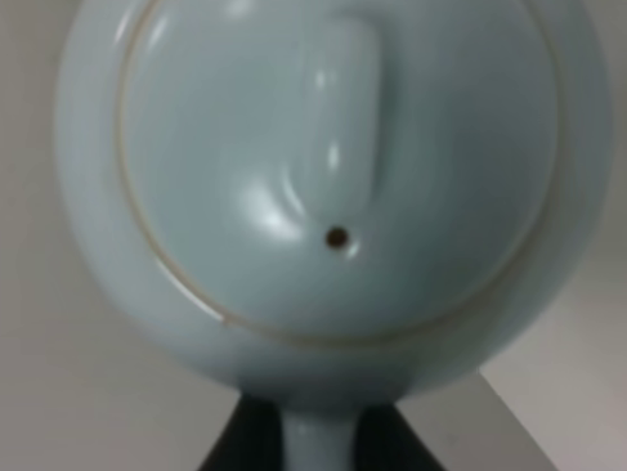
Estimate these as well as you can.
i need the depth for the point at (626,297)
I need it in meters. That's 0.202 m.
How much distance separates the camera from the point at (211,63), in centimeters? Maybe 9.9 cm.
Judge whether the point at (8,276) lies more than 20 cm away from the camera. Yes.
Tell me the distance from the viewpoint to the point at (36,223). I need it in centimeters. Roughly 29.6 cm from the viewpoint.
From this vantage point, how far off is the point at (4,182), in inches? 11.7 in.
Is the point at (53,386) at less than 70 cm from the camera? Yes.
